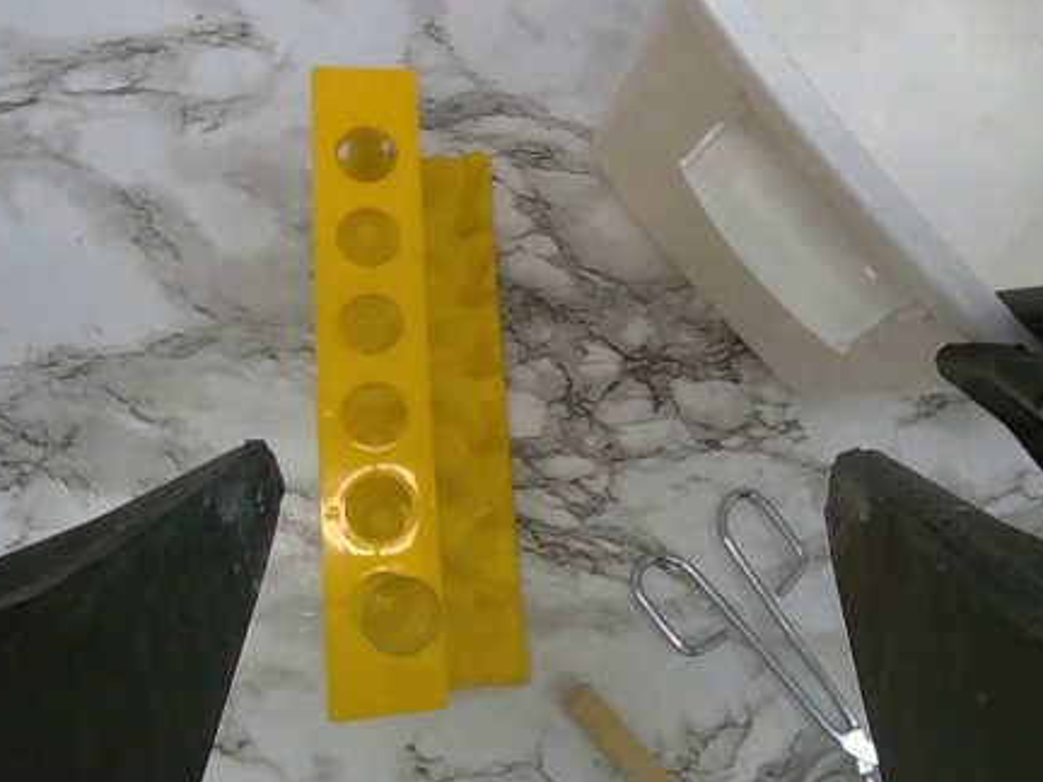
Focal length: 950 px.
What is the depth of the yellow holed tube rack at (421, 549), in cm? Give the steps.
True size ≈ 22.6 cm
Opposite edges: (406, 70), (428, 707)
Size in pixels = √((428 - 406)² + (707 - 70)²) = 637 px
Depth = focal length × true size / size in pixels = 950 × 22.6 / 637 = 33.7 cm
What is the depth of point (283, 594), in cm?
38.7
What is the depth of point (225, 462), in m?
0.136
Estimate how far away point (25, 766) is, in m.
0.084
